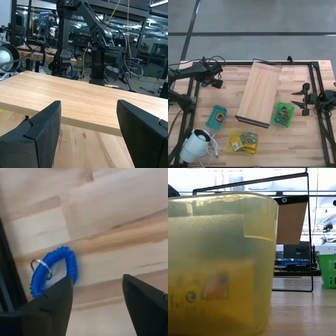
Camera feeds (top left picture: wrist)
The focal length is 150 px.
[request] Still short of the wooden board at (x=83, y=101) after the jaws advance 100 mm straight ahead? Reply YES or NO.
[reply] YES
